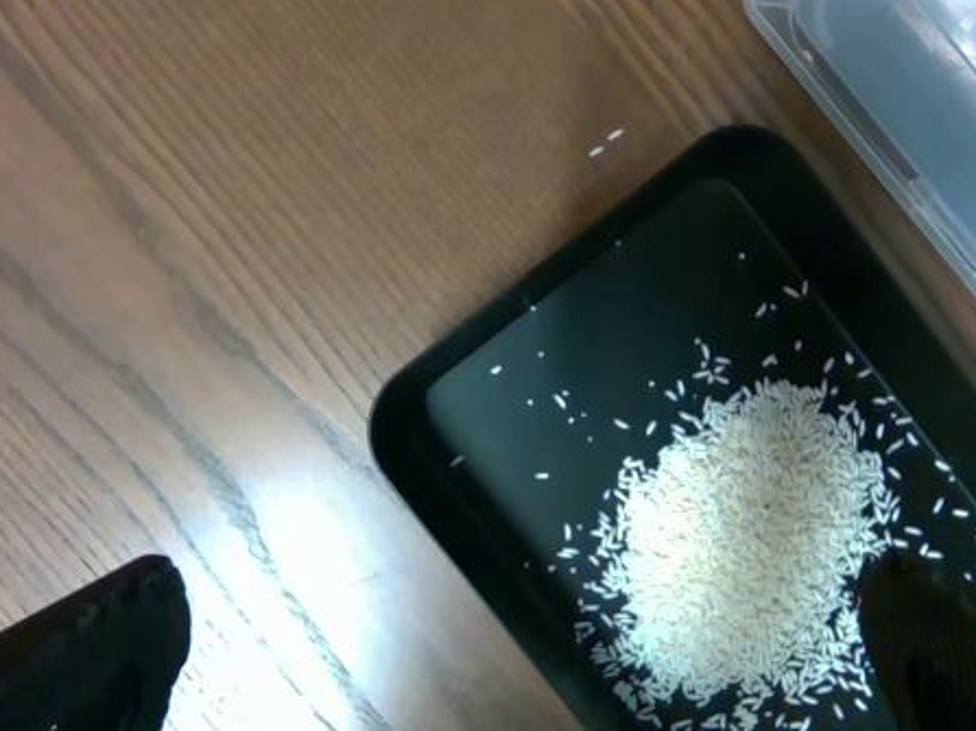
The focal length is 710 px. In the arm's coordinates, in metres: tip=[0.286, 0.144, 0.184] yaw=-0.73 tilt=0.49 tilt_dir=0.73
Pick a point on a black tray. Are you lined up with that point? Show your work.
Black tray: at (734, 230)
Where the gripper would land: (486, 439)
Gap right in the image ≈ 0.100 m
Gap up in the image ≈ 0.086 m
Image right, in the arm's axes = (cos(yaw), sin(yaw)) = (cos(-0.73), sin(-0.73)) = (0.745, -0.667)
Image up, in the arm's axes = (-sin(yaw), cos(yaw)) = (0.667, 0.745)
Move = gap right × image right + gap up × image up = 0.100 × (0.745, -0.667) + 0.086 × (0.667, 0.745) = (0.132, -0.003) m
Goal = tip + move = (0.286, 0.144) + (0.132, -0.003) = (0.418, 0.141) m
Length of the move = √(0.132² + (-0.003)²) = 0.132 m
Lined up (within 0.02 m)? 0.132 ≥ 0.02, so no
